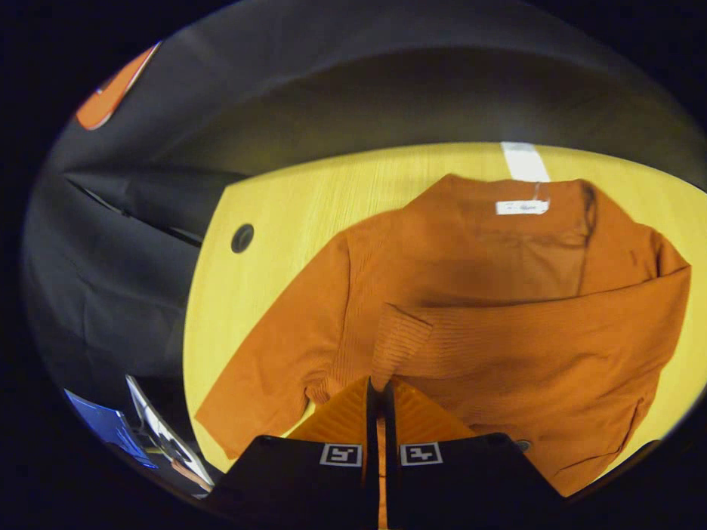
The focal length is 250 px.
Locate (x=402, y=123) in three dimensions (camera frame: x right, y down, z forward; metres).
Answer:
(0.052, -0.188, 0.232)

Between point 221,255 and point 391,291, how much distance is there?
305 millimetres

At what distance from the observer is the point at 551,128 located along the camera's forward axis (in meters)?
0.167

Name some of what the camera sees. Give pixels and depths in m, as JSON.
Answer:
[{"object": "collar label", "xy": [522, 207], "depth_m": 0.198}]

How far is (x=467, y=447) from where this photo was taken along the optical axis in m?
0.052

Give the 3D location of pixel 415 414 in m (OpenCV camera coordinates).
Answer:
(0.027, 0.079, 0.090)

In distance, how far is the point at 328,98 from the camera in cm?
18.6

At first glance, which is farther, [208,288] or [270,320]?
[208,288]

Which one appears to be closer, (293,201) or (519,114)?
(519,114)

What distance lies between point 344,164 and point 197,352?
41.9cm

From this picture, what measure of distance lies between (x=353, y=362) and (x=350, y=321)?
0.151 feet

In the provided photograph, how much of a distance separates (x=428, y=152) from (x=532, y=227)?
0.169 m

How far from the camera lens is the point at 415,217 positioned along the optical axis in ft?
0.757

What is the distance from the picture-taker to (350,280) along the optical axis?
24.5cm

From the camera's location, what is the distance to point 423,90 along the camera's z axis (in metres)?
0.163

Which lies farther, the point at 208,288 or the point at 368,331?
the point at 208,288

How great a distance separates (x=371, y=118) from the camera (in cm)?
22.8

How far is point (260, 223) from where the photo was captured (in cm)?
34.9
